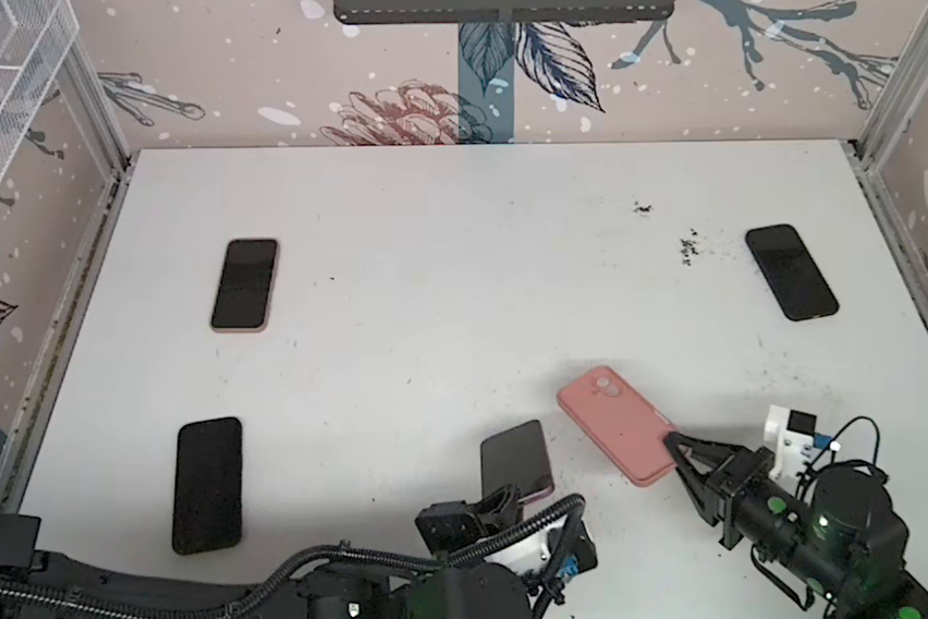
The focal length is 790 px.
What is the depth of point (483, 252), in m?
1.127
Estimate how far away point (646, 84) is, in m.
1.221
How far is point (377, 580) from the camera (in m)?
0.593
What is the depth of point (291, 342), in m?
1.030
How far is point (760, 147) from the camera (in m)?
1.277
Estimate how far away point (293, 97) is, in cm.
123.3
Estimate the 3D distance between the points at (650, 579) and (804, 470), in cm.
20.1
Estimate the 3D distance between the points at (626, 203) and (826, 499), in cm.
60.5
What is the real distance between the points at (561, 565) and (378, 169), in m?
0.784
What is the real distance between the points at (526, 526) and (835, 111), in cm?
98.6
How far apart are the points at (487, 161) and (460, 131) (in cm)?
6.6
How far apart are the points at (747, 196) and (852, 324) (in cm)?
24.7
